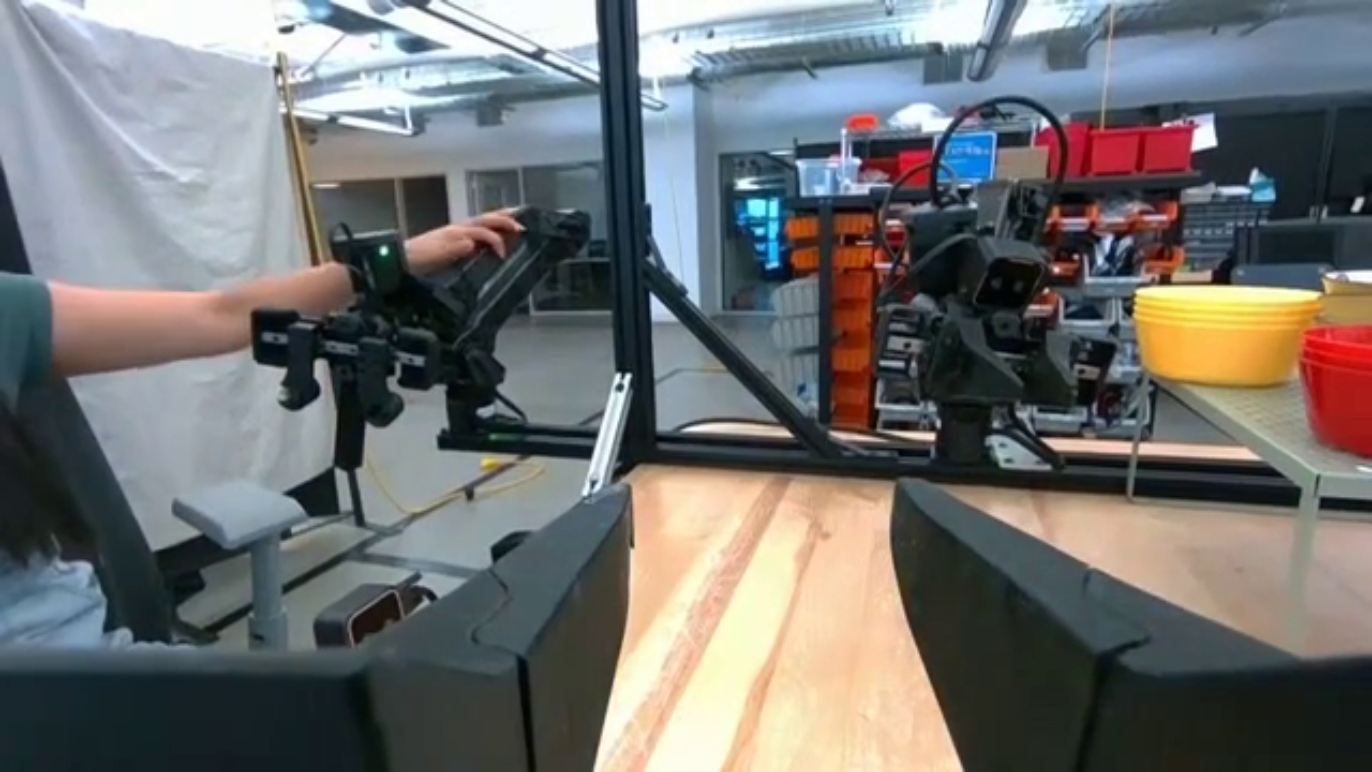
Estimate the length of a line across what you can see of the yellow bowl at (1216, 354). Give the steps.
Physical span ≈ 4.4 cm
Edges: (1217, 385), (1220, 325)
Apparent span = √((1220 - 1217)² + (385 - 325)²) = 60 px
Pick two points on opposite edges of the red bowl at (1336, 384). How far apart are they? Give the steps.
Physical span ≈ 4.5 cm
Edges: (1335, 365), (1335, 447)
Apparent span = 447 - 365 = 82 px
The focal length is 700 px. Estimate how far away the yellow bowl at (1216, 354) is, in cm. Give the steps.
Depth = focal length · physical span / apparent span = 700 · 4.4 / 60 = 51.3 cm
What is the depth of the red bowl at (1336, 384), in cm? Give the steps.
Depth = focal length · physical span / apparent span = 700 · 4.5 / 82 = 38.4 cm
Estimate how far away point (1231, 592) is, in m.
0.488
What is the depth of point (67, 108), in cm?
167.1
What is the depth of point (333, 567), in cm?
231.7
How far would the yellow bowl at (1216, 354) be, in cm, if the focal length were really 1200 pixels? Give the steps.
Depth = focal length · physical span / apparent span = 1200 · 4.4 / 60 = 88.0 cm
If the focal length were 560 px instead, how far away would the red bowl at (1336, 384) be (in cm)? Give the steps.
Depth = focal length · physical span / apparent span = 560 · 4.5 / 82 = 30.7 cm
